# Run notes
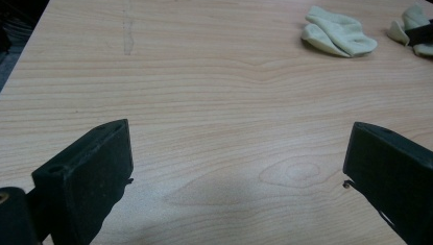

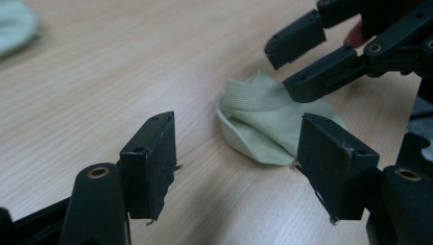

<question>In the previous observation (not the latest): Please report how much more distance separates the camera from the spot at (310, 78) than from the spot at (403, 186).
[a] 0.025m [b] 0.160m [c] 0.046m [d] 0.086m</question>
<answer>[b] 0.160m</answer>
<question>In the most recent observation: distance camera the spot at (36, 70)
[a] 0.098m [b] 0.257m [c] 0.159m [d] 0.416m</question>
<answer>[c] 0.159m</answer>
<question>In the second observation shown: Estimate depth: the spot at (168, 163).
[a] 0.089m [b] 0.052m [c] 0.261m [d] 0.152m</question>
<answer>[a] 0.089m</answer>
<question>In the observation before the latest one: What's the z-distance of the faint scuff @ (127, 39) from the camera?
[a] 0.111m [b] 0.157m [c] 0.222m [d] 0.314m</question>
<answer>[c] 0.222m</answer>
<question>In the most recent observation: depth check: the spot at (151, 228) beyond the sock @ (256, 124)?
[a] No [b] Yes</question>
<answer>[a] No</answer>
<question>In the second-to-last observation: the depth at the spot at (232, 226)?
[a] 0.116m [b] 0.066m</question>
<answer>[a] 0.116m</answer>
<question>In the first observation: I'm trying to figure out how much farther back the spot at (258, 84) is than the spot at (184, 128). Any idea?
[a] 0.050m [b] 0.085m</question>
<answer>[a] 0.050m</answer>
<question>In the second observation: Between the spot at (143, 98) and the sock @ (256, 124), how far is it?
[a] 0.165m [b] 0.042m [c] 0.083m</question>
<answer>[c] 0.083m</answer>
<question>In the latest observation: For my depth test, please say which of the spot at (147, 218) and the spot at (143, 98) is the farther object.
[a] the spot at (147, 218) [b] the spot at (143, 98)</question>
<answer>[b] the spot at (143, 98)</answer>
